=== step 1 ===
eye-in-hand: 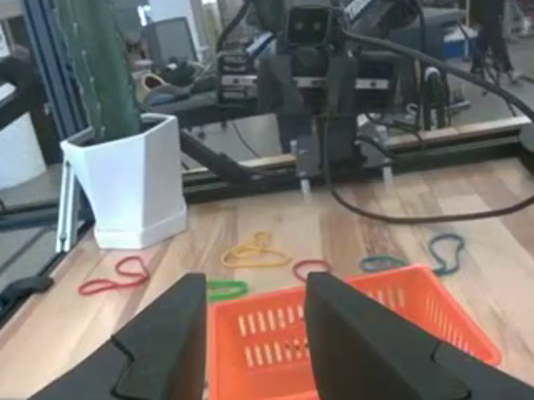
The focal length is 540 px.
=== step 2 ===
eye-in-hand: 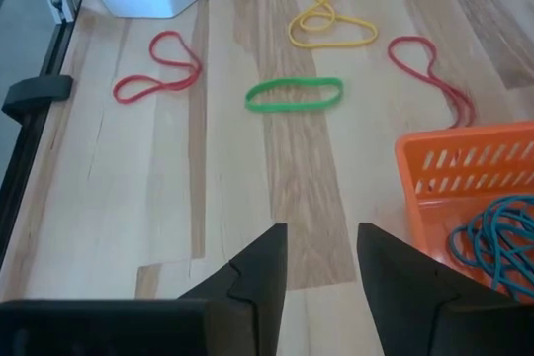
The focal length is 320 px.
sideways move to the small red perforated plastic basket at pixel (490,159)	right 92 mm
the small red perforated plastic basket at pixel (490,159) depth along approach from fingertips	65 mm
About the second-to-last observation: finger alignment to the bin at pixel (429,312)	right 136 mm; down 139 mm
